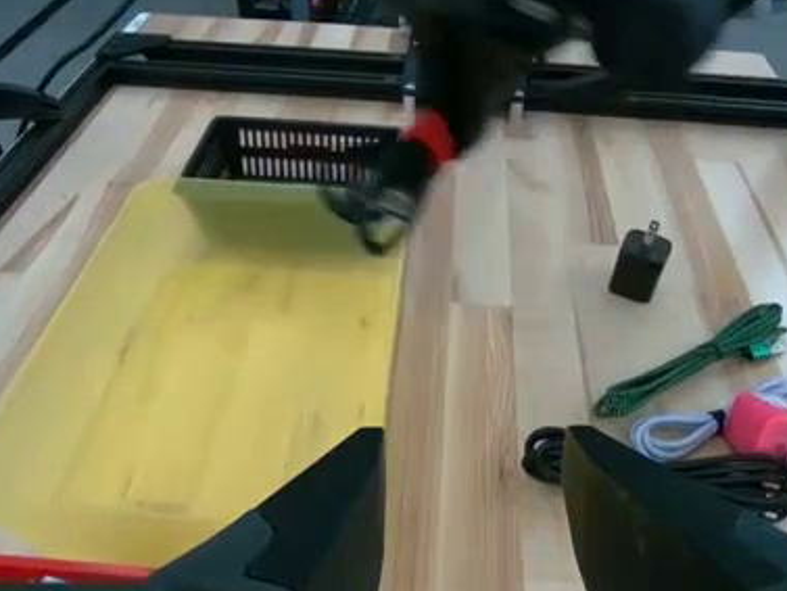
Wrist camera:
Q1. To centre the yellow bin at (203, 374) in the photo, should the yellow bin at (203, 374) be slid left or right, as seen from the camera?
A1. right

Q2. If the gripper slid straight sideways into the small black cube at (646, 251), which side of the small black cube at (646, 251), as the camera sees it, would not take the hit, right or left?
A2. right

